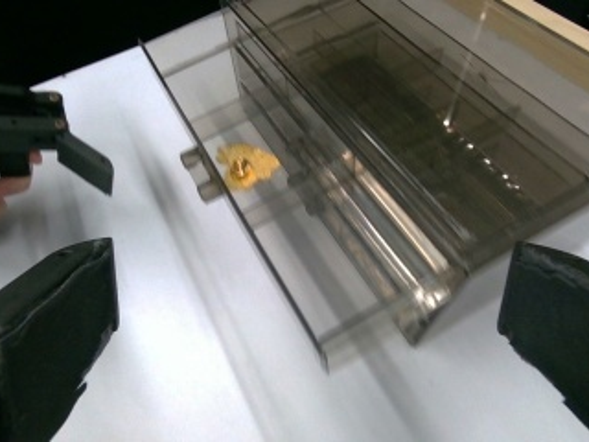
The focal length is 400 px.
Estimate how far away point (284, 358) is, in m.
0.240
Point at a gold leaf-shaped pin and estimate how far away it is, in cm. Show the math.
Location: (251, 164)
Edge pixels: (227, 170), (272, 153)
Size in pixels = sqrt((272 - 227)^2 + (170 - 153)^2) = 48 px
Real size: about 2.7 cm
Depth = focal length * real size / size in pixels = 400 * 2.7 / 48 = 22.5 cm
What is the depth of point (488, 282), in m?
0.190
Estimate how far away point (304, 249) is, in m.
0.276
